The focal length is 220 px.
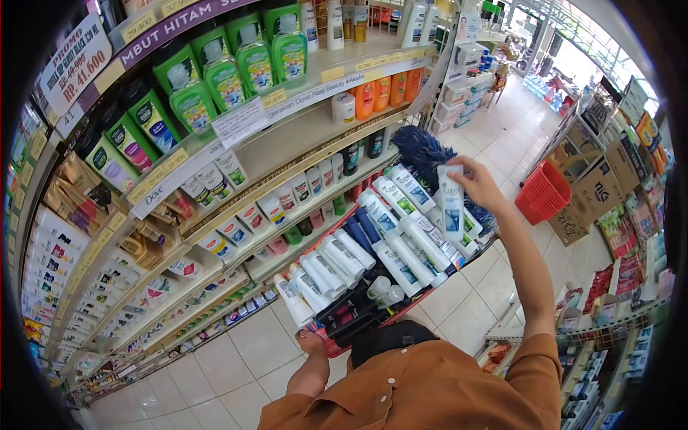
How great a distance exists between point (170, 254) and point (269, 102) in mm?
444

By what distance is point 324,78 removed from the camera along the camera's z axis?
378mm

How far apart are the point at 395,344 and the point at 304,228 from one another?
1.998 ft

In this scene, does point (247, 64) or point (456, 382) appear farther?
point (247, 64)

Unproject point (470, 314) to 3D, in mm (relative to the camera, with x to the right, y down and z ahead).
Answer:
(813, 625, 1152)

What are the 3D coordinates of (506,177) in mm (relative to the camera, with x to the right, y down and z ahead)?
(1486, -369, 1595)

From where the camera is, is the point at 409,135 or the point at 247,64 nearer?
the point at 247,64

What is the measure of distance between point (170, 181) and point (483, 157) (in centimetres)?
222.0

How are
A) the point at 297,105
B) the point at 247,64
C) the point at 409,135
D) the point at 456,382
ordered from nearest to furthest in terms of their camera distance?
1. the point at 456,382
2. the point at 247,64
3. the point at 297,105
4. the point at 409,135

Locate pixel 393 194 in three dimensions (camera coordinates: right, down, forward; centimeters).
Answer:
(13.2, -6.3, 57.9)

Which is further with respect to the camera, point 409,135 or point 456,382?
point 409,135

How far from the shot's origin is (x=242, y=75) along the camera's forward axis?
0.303m

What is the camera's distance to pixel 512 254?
0.306 metres

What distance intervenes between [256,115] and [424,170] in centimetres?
46.1

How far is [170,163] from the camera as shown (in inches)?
11.45

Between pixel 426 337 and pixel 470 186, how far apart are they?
37.4 cm

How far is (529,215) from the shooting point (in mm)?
1332

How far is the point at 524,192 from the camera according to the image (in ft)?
4.267

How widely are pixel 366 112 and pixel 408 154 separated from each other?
0.571 feet

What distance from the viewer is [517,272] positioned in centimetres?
30.0

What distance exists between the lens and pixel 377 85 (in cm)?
53.8

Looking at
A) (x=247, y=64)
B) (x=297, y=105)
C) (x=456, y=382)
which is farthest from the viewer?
(x=297, y=105)

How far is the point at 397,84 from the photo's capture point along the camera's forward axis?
573 millimetres
